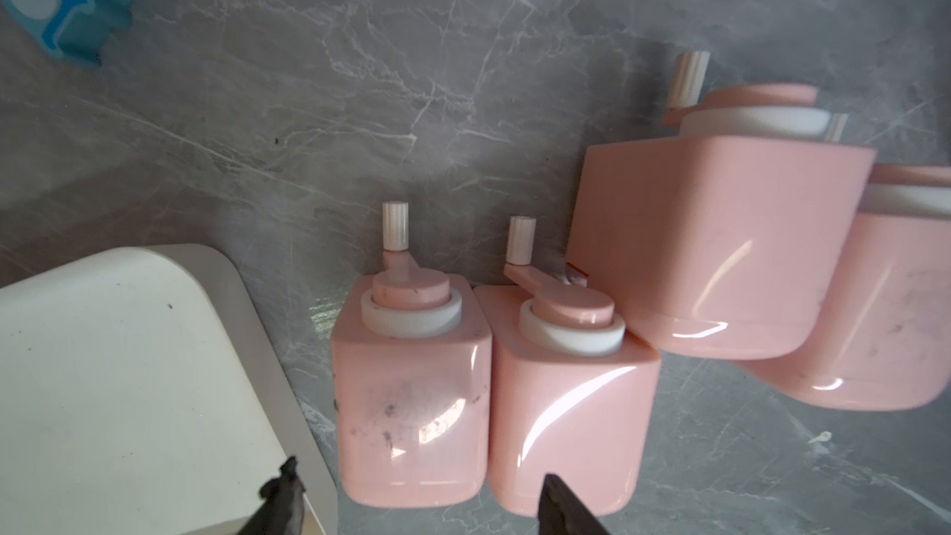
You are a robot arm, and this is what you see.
Which is nearer to bumping into the bottom border of the picture: the blue owl block near [68, 7] or the end pink sharpener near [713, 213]?
[A] the end pink sharpener
[B] the blue owl block

[A] the end pink sharpener

After the wrist spins the camera half a turn around its viewing axis, where would the end pink sharpener be relative to the blue owl block near [68, 7]: right or left?
[A] right
[B] left

[B] left

Is there more horizontal room between the blue owl block near [68, 7] and the left edge of the photo than between it and the right edge?
[A] no
[B] yes

[A] no

